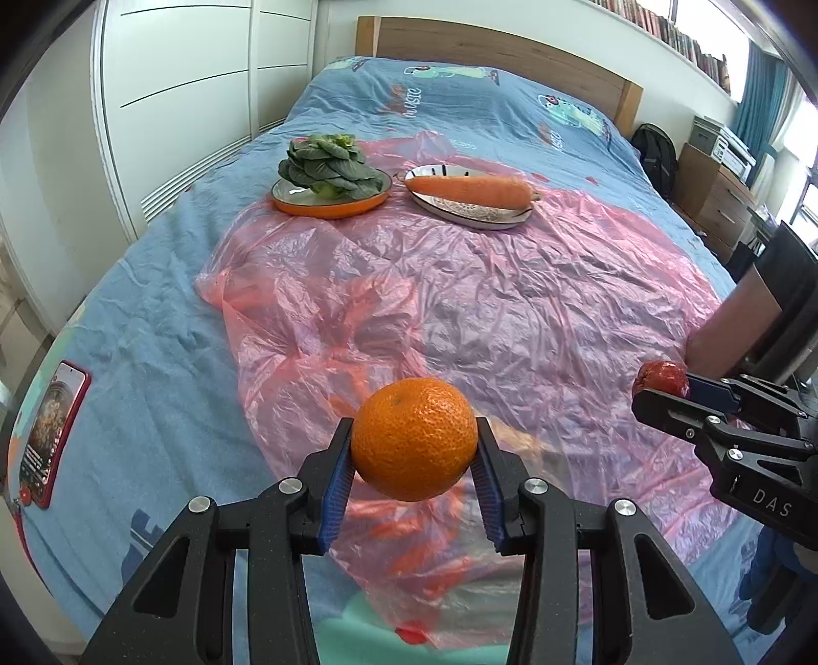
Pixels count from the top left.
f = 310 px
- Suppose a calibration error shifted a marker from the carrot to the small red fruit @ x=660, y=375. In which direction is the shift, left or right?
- right
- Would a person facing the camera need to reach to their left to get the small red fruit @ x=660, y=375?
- yes
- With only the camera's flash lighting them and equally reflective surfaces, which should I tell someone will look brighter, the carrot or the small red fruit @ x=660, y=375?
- the small red fruit
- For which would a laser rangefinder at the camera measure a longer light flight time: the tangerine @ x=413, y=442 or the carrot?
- the carrot
